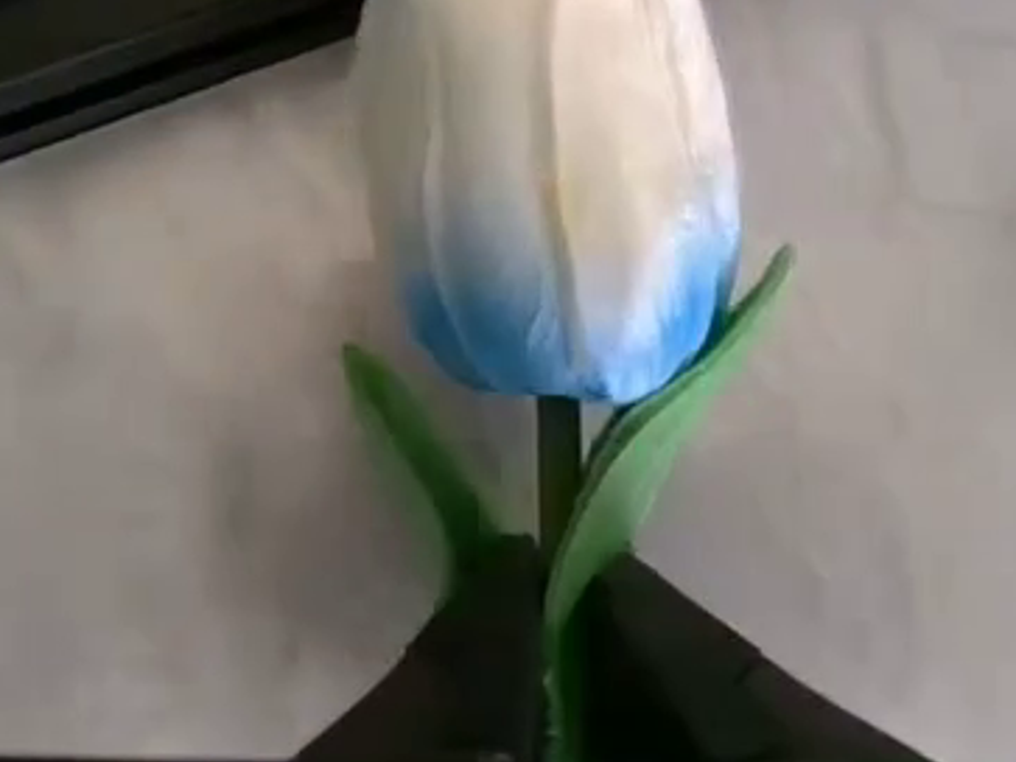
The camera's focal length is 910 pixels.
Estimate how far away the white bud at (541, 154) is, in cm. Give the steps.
Real span ≈ 3.4 cm
Edges: (365, 154), (734, 154)
Apparent span = 734 - 365 = 369 px
Depth = focal length × real span / apparent span = 910 × 3.4 / 369 = 8.4 cm
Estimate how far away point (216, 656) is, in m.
0.102
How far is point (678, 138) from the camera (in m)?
0.080
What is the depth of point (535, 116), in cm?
7.7
